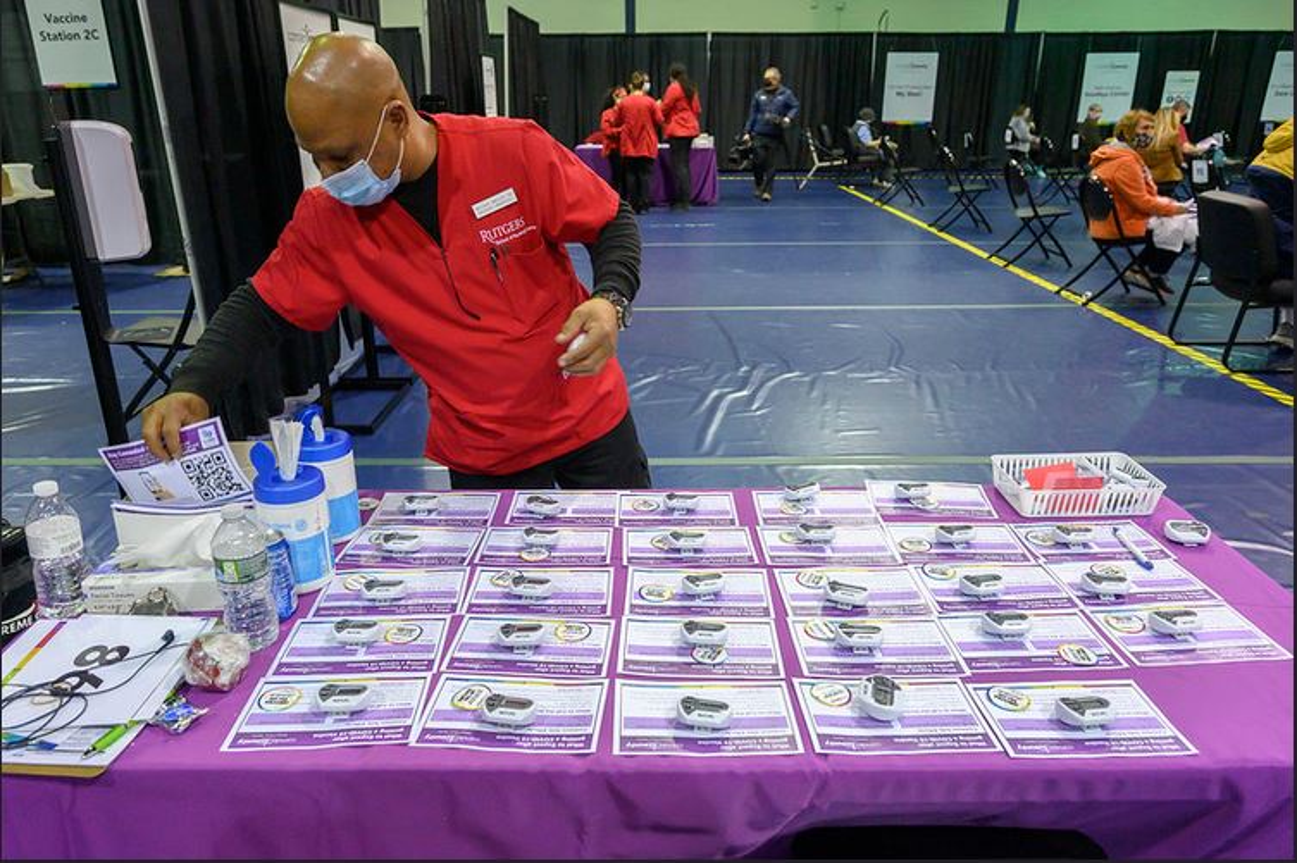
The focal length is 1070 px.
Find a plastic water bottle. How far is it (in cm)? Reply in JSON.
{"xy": [245, 576], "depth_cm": 136.5}
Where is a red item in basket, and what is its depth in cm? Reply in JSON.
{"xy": [1060, 478], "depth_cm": 172.6}
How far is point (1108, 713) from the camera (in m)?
1.27
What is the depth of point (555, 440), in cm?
193.0
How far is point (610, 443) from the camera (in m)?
2.00
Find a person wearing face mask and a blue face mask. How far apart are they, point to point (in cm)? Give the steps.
Person wearing face mask: at (443, 278), depth ~ 177.6 cm
Blue face mask: at (364, 178), depth ~ 165.0 cm
Offset across the image ~ 16.9 cm
Depth offset = 177.6 - 165.0 = 12.6 cm
Total distance = sqrt(offset across the image**2 + depth offset**2) = sqrt(16.9**2 + 12.6**2) = 21.1 cm
